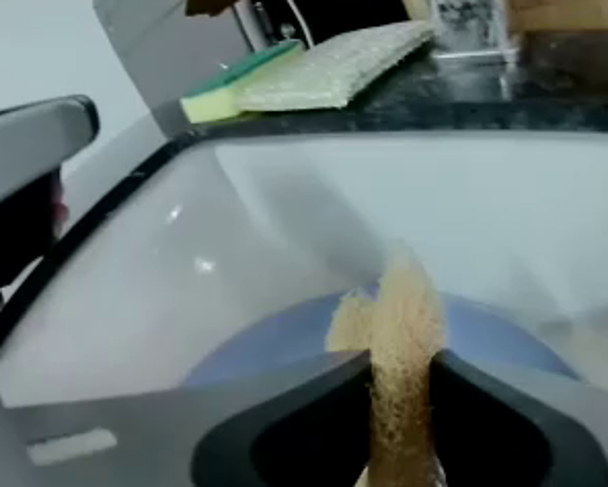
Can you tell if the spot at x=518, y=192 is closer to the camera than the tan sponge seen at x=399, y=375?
No

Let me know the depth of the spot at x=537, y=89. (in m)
0.086

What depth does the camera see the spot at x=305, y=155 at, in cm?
19.5

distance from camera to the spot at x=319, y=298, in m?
0.229

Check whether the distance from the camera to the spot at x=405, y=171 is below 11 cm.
No

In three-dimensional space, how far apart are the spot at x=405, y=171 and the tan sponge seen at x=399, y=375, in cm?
10.4

